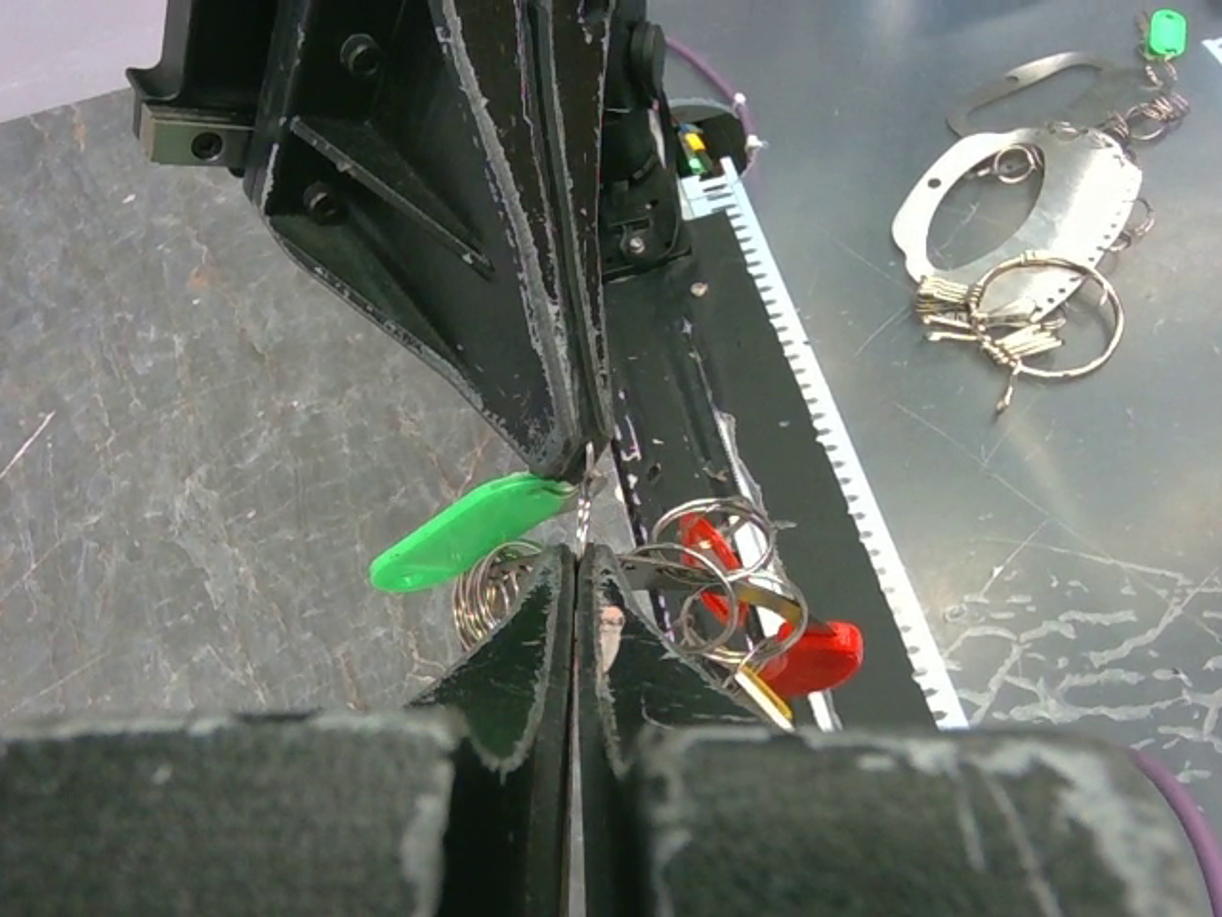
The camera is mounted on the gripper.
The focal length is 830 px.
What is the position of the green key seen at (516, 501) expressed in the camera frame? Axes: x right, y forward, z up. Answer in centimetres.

(-1.3, 15.3, -0.7)

